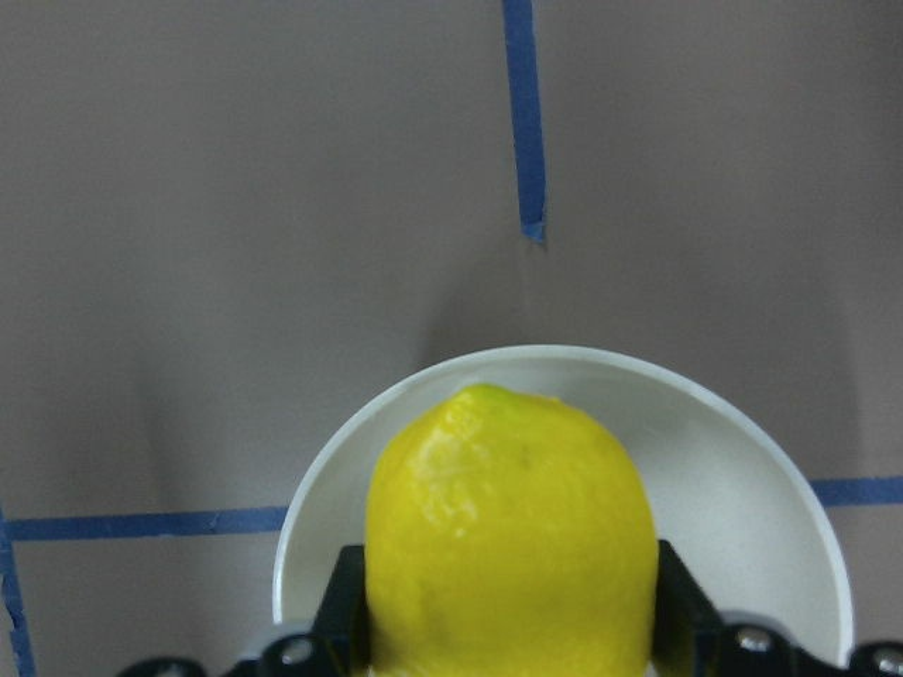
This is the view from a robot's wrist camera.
[INFO] fingertips to the lemon: 4.4 cm
[INFO] sideways alignment to the bowl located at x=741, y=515: Right by 8.4 cm
[INFO] depth of the bowl: 21.9 cm
